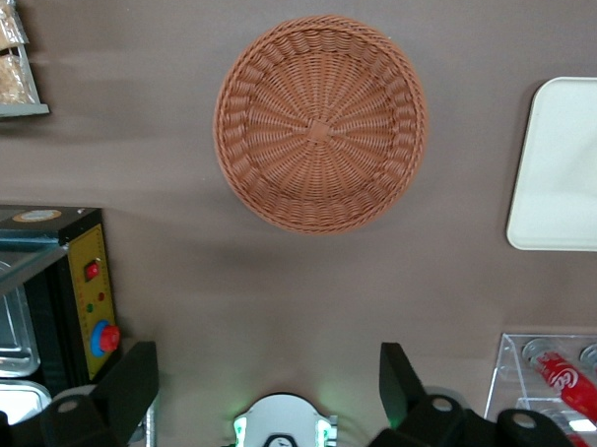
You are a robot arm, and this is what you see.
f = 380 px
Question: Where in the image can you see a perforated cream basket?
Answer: Not visible.

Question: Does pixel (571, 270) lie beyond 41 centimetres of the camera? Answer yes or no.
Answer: Yes.

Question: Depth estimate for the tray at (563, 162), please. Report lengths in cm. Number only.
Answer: 58.9

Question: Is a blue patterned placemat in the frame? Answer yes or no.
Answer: No.

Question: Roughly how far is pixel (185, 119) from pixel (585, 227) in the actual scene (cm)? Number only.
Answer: 66.4

